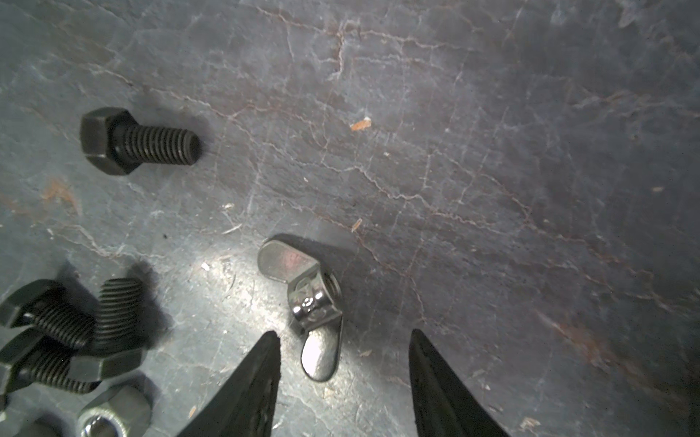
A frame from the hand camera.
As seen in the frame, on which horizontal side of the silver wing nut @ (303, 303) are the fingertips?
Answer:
right
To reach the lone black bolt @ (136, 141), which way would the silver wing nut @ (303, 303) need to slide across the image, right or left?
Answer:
left
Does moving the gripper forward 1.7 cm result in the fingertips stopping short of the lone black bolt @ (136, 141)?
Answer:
yes
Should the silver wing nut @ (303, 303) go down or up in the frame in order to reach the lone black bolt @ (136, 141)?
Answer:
up
